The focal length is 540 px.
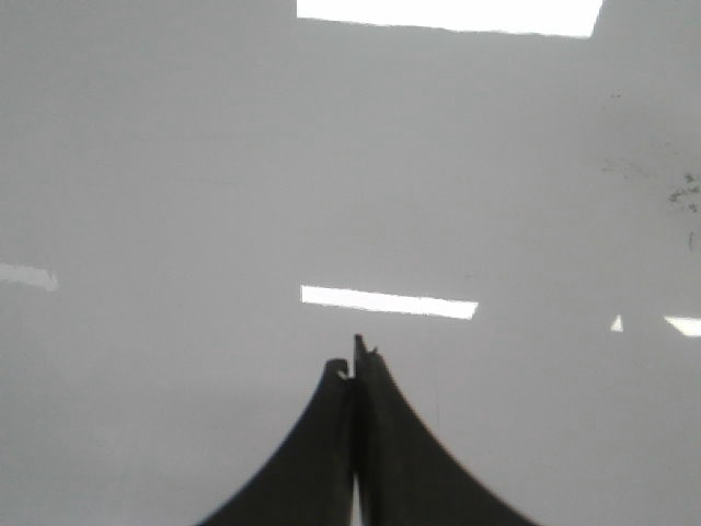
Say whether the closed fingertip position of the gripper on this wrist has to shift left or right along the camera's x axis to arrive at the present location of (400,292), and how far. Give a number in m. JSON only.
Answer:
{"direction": "right", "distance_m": 0.035}

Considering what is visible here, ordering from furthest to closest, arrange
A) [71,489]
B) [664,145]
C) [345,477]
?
1. [664,145]
2. [71,489]
3. [345,477]

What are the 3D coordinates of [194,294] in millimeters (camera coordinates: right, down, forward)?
(-106, 30, 376)

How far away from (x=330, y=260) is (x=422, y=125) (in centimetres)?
12.1

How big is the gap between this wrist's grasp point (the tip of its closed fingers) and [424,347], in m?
0.266

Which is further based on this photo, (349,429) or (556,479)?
(556,479)

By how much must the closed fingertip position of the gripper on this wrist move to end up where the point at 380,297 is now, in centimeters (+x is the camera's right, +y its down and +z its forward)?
(2.1, 0.1, 26.3)

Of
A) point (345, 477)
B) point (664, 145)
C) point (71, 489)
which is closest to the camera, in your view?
point (345, 477)

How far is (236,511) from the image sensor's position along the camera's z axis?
2.51 inches

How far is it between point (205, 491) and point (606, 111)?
1.278 ft

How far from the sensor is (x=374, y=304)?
379 millimetres

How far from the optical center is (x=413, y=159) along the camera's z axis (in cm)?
39.5

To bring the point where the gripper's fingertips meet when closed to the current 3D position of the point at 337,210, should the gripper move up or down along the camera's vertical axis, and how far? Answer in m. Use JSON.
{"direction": "up", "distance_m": 0.060}

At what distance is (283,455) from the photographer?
77 millimetres

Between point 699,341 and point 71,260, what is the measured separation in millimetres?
443

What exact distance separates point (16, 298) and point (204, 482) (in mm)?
180

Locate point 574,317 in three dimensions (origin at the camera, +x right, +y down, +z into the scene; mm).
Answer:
(160, 47, 382)

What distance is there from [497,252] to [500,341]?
6.3 cm

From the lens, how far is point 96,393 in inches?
14.35

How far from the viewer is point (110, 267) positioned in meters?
0.378

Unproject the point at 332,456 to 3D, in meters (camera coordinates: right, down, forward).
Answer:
(-0.002, 0.029, 0.077)

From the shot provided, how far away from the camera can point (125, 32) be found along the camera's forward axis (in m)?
0.405

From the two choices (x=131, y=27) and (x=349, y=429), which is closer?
(x=349, y=429)

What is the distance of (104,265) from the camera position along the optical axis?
378mm

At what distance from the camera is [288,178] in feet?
1.285

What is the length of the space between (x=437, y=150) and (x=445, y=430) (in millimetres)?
197
